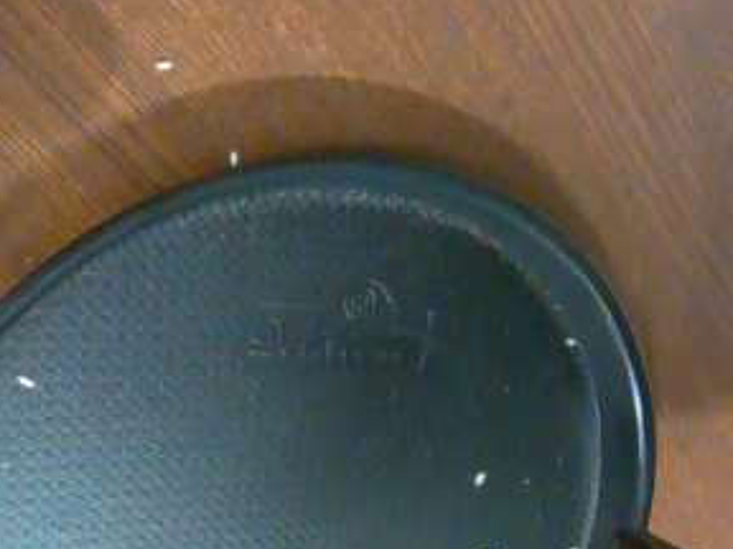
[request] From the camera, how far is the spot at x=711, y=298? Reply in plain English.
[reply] Approximately 45.4 centimetres.
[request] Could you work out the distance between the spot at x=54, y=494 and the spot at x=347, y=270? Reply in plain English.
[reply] ~14.6 centimetres
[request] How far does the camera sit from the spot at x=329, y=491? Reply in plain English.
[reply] Approximately 36.6 centimetres.
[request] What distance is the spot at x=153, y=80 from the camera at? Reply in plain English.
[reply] It's about 28.6 centimetres away.
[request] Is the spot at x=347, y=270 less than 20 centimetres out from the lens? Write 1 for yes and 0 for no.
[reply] 0
